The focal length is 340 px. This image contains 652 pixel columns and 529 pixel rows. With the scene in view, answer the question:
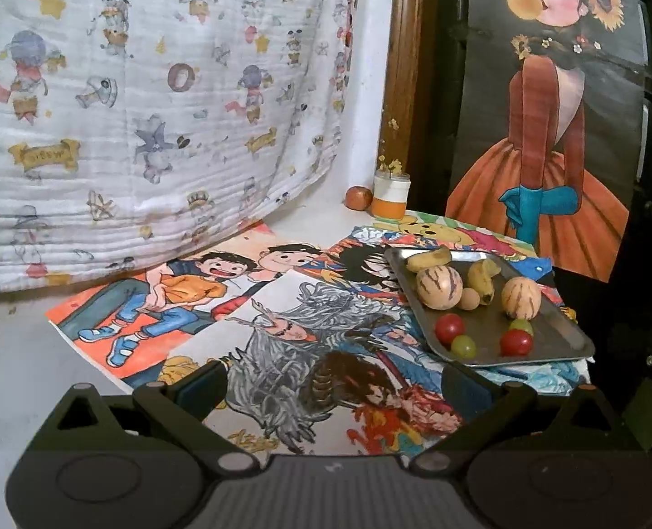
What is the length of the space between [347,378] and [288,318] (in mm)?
106

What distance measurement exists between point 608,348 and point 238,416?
119.2cm

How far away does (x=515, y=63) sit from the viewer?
749 mm

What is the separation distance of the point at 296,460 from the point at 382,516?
21 millimetres

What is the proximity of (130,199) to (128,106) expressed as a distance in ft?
0.319

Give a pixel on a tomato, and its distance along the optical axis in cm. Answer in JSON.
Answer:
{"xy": [516, 343], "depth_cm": 27.1}

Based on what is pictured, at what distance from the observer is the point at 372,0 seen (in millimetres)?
689

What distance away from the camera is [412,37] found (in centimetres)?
68.4

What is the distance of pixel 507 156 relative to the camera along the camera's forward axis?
0.855 metres

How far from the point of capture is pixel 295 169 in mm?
585

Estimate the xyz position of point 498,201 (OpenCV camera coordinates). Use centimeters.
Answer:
(51.8, -19.7, 91.0)

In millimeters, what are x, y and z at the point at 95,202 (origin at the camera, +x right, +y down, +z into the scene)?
(-224, -64, 268)

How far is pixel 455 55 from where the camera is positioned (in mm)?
826

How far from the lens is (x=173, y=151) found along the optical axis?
33.5 centimetres

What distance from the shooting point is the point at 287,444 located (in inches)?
6.71

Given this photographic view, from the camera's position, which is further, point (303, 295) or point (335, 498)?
point (303, 295)

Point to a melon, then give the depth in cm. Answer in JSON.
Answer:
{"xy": [439, 288], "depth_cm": 34.8}

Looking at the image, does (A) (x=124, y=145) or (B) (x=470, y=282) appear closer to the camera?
(A) (x=124, y=145)

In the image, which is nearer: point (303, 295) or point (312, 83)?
point (303, 295)

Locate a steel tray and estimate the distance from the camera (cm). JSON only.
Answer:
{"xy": [553, 331], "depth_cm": 32.7}
